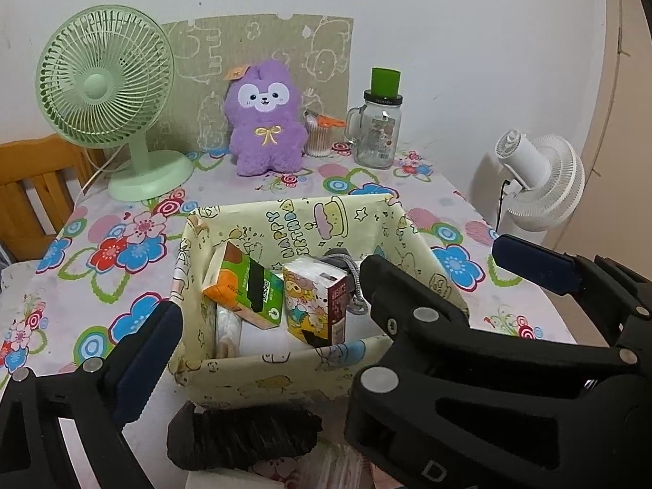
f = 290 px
Query: Looking from the camera, should the label 'the jar is on the right of the green fan' be rejected?
Result: No.
Query: The jar is not as close as the green fan to which side edge of the photo, right or left?
Result: Left.
Query: If the green fan and the jar swapped places, would the green fan end up farther from the camera than it is now?
Result: Yes.
